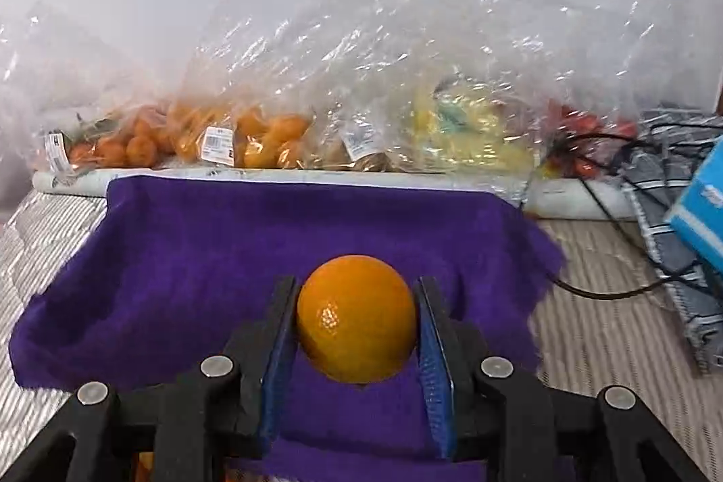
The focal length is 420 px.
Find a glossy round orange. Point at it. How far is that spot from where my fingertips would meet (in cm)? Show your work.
Where the fingertips would meet: pixel (360, 297), depth ≈ 12.9 cm
Glossy round orange: pixel (357, 318), depth ≈ 9.7 cm
Forward = object depth - fingertip depth = 9.7 - 12.9 = -3.2 cm
Right of the fingertips ≈ -0.1 cm
Down from the fingertips ≈ -0.4 cm
Distance = sqrt(forward^2 + right^2 + down^2) = sqrt((-3.2)^2 + (-0.1)^2 + (-0.4)^2) = 3.2 cm
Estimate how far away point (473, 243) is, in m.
0.29
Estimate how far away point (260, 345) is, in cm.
8.5
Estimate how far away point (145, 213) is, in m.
0.35
